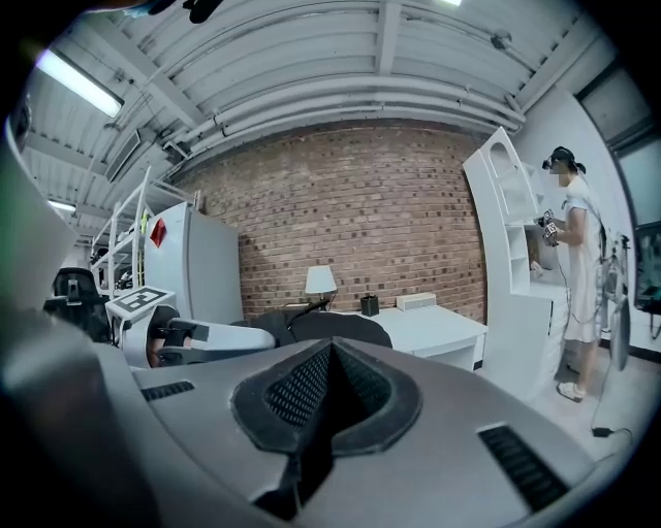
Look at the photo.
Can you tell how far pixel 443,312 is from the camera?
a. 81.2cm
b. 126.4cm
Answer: a
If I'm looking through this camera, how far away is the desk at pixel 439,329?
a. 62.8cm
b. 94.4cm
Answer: a
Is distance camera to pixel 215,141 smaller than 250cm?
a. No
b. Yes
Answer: b
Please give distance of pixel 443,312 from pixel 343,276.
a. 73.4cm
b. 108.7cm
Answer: a
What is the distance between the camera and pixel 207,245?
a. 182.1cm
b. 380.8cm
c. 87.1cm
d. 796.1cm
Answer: c
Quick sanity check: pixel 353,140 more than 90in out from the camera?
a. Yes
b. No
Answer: b
